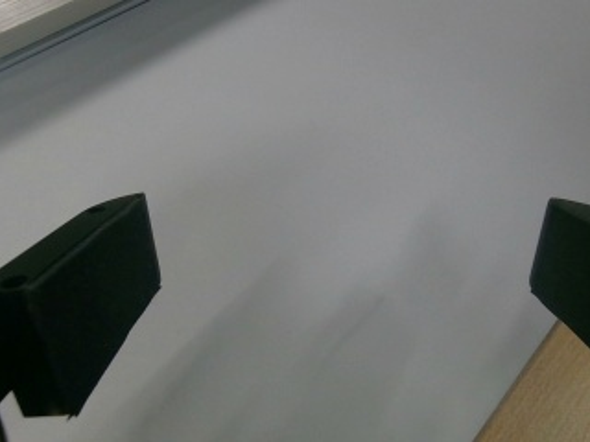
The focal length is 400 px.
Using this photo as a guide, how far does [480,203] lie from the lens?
14.7 cm

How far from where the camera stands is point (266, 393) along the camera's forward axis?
11.4 centimetres

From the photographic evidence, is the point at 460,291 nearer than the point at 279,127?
Yes

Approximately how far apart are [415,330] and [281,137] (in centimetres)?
9.1

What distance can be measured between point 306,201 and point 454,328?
0.219 feet

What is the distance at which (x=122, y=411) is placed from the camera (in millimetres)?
113

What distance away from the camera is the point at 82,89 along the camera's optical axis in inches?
7.11

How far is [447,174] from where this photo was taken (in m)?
0.154

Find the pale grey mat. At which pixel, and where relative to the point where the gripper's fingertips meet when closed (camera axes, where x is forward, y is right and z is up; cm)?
(342, 166), offset (4.5, 0.2, 2.8)

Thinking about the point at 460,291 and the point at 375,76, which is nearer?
the point at 460,291

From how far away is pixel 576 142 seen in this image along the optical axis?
163 mm

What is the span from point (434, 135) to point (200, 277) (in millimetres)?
110

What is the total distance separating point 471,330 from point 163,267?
102 millimetres

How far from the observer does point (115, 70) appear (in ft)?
0.613

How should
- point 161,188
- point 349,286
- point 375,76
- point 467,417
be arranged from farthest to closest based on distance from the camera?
point 375,76 → point 161,188 → point 349,286 → point 467,417

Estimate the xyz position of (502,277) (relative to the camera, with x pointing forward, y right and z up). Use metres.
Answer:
(0.132, 0.071, -0.019)

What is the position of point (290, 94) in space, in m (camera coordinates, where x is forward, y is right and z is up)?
(0.178, -0.002, 0.056)

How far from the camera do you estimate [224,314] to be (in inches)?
5.00
